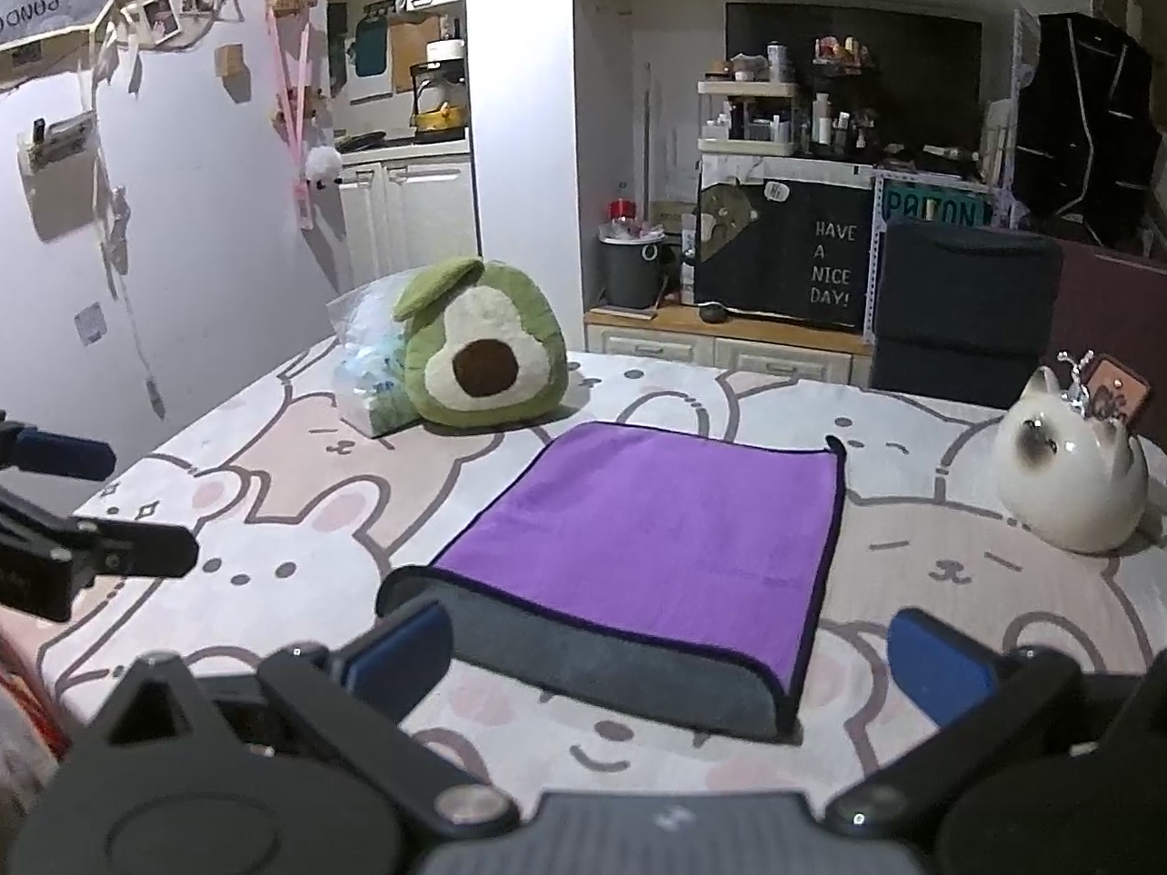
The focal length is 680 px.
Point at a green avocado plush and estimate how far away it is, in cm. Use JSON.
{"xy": [483, 335], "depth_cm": 67.6}
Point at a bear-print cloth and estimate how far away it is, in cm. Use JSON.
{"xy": [301, 512], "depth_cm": 57.1}
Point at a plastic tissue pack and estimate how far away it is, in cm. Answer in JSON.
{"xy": [372, 397], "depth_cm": 66.9}
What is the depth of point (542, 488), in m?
0.603
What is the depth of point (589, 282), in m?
2.454
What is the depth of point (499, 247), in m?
2.433
